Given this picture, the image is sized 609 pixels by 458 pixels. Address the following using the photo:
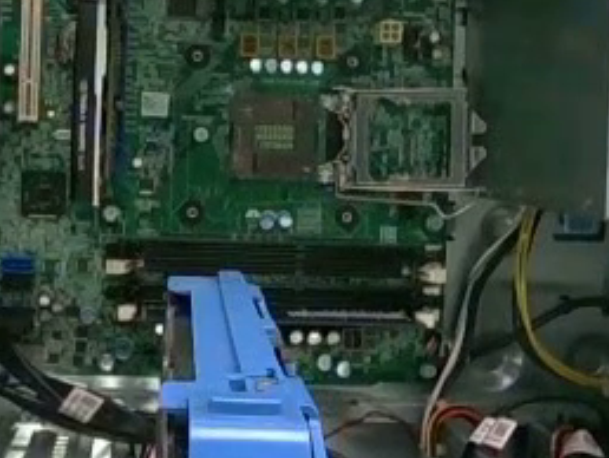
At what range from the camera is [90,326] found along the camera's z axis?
17.51 inches

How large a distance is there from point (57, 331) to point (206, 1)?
173 mm

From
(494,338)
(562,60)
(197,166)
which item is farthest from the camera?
(494,338)

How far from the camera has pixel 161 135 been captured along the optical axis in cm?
44.3

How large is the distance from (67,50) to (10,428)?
176mm

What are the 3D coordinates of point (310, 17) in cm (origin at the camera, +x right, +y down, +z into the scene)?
(0.3, -10.2, 44.9)

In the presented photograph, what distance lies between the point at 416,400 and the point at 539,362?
64 millimetres

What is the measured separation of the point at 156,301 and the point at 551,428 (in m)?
0.201

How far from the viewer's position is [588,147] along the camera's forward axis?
345 millimetres

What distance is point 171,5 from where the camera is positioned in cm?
43.6

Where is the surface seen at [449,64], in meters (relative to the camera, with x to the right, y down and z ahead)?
(0.069, -0.080, 0.462)

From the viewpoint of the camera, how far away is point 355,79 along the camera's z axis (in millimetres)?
455

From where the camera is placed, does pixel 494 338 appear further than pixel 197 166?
Yes

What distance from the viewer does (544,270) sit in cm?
49.0

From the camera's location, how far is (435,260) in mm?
462

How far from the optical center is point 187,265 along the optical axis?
445 millimetres

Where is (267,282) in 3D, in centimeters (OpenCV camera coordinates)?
(-1.8, 2.5, 45.3)

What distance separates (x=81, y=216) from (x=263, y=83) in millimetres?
108

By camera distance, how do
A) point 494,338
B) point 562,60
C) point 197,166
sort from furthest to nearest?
1. point 494,338
2. point 197,166
3. point 562,60

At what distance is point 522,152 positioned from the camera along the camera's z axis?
40.1cm

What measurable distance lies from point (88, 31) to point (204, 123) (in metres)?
0.094
